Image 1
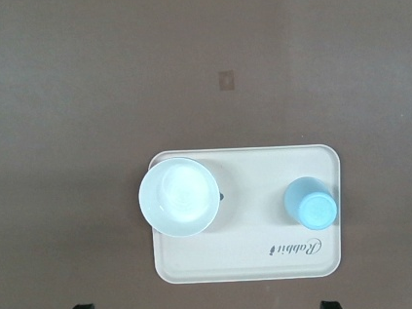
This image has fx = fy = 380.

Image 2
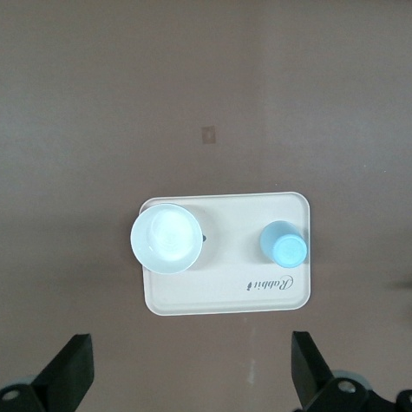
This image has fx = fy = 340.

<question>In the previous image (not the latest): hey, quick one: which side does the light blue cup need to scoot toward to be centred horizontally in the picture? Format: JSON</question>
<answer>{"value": "left"}</answer>
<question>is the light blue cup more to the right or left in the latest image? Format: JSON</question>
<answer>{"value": "right"}</answer>
